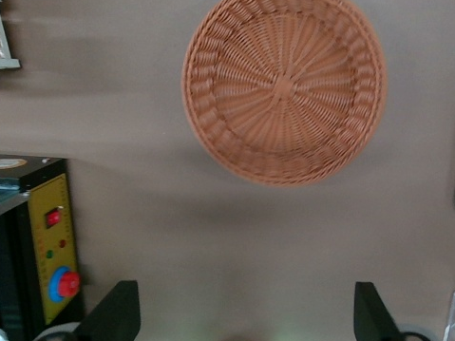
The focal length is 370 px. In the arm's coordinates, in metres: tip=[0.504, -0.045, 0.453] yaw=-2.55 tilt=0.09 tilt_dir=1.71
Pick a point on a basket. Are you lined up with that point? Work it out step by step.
Basket: at (284, 79)
Spot straight below the gripper: (279, 133)
Gap right in the image ≈ 0.010 m
Gap up in the image ≈ 0.085 m
Image right, in the arm's axes = (cos(yaw), sin(yaw)) = (cos(-2.55), sin(-2.55)) = (-0.830, -0.558)
Image up, in the arm's axes = (-sin(yaw), cos(yaw)) = (0.558, -0.830)
Move = gap right × image right + gap up × image up = 0.010 × (-0.830, -0.558) + 0.085 × (0.558, -0.830) = (0.039, -0.076) m
New position = tip + move = (0.504, -0.045) + (0.039, -0.076) = (0.543, -0.121) m
Length of the move = √(0.039² + (-0.076)²) = 0.085 m
Lined up (within 0.02 m)? 0.085 ≥ 0.02, so no
